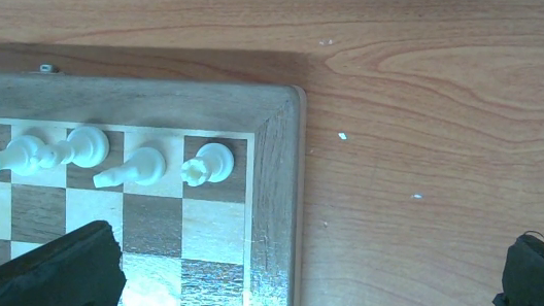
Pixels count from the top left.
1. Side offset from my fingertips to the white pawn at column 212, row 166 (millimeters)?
Something like 44 millimeters to the left.
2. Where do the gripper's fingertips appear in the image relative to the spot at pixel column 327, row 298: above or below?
The gripper's fingertips appear above the spot at pixel column 327, row 298 in the image.
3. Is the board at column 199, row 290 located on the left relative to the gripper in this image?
yes
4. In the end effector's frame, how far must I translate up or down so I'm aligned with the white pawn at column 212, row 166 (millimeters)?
It's 25 millimeters down in the gripper's frame.
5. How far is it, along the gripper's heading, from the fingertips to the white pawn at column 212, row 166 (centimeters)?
About 7.4 centimeters, forward only.
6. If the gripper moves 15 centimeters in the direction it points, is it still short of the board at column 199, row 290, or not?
no
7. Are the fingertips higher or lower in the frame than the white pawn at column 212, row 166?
In the frame, the fingertips appear lower than the white pawn at column 212, row 166.
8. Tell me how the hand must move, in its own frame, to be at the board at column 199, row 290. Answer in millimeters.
You'd move 56 millimeters to the left, 90 millimeters down and 64 millimeters forward.
